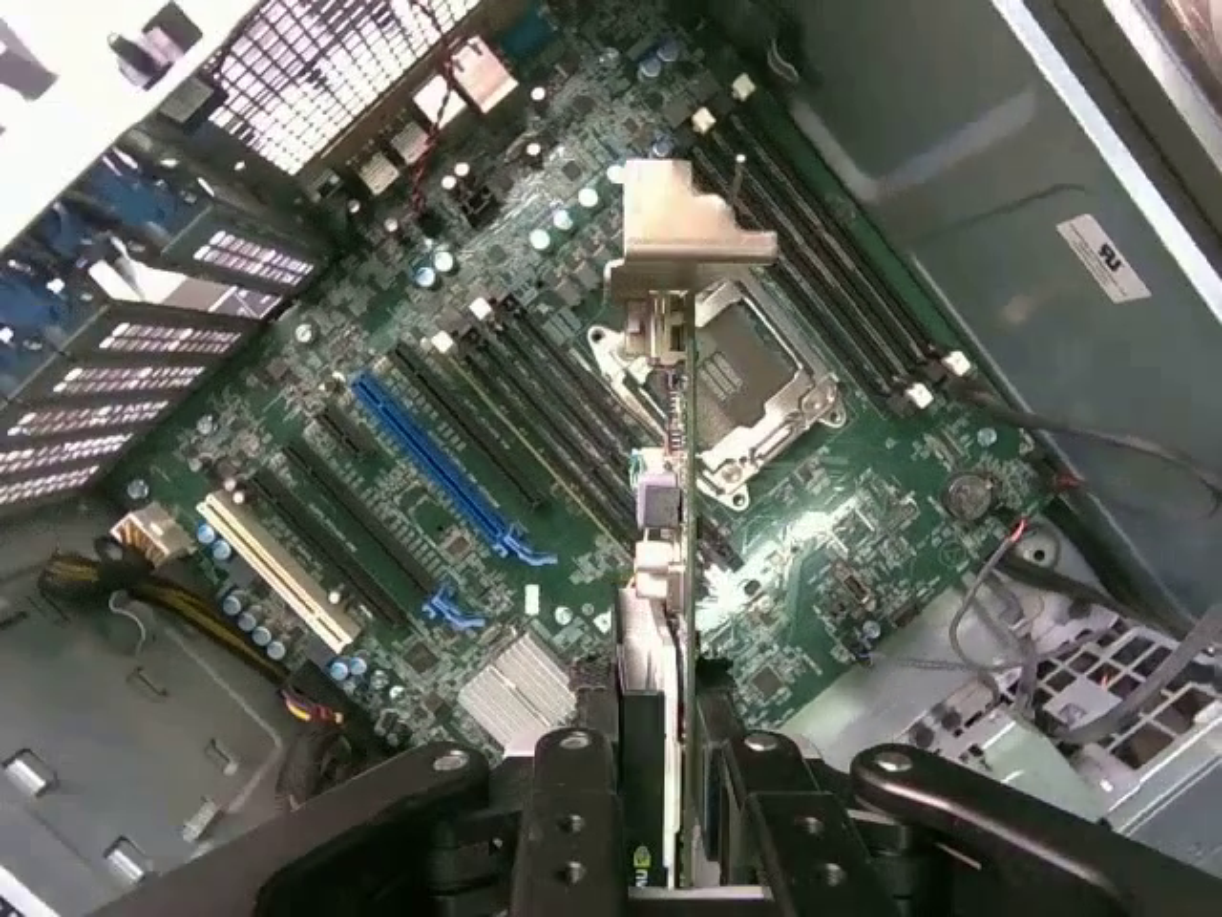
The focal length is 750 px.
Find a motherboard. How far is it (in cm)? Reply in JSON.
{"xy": [405, 491], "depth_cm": 32.7}
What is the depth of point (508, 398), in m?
0.320
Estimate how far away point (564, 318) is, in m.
0.319
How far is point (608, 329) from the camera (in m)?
0.319
